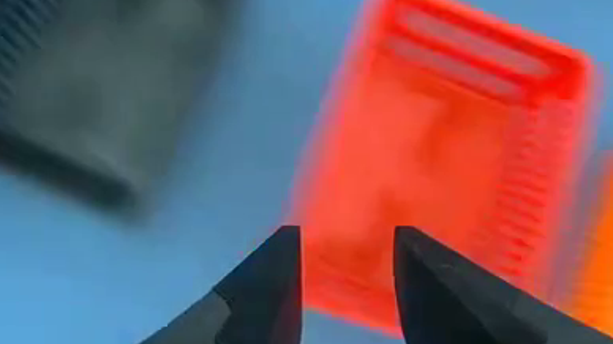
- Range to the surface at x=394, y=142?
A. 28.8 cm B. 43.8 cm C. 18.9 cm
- A
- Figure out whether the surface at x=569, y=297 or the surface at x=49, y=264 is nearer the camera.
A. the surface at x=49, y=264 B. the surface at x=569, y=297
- A
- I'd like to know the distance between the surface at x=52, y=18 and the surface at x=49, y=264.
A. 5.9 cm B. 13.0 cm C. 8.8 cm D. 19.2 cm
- B
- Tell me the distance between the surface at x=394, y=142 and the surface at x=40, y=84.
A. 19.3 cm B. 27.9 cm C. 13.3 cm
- A
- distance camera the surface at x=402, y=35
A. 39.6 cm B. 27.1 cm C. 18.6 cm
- B
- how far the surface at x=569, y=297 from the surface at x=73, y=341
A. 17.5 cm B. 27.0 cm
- B
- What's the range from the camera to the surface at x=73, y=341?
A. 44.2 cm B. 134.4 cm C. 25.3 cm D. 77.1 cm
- C
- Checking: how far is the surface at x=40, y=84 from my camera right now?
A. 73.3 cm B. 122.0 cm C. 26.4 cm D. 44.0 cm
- C
